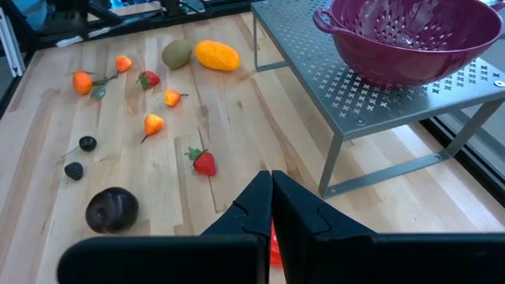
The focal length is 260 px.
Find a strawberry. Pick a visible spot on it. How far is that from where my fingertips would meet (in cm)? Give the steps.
Where the fingertips would meet: at (275, 184), depth ≈ 10.9 cm
Strawberry: at (202, 158), depth ≈ 37.7 cm
Ahead = object depth - fingertip depth = 37.7 - 10.9 = 26.8 cm
Right of the fingertips ≈ -8.0 cm
Down from the fingertips ≈ 0.7 cm
Distance = √(ahead² + right² + down²) = √(26.8² + (-8.0)² + 0.7²) = 28.0 cm
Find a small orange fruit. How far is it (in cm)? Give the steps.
Pixel: (81, 79)
Edge pixels: (82, 71), (82, 95)
Span in the image = 95 - 71 = 24 px
Real span ≈ 4.6 cm
Distance from the camera = focal length × real span / span in the image = 260 × 4.6 / 24 = 49.8 cm
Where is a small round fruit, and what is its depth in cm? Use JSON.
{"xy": [113, 206], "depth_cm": 30.6}
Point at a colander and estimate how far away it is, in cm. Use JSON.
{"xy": [407, 40], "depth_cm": 30.3}
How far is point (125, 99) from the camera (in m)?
0.507
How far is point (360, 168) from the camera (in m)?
0.378
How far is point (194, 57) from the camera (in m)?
0.590
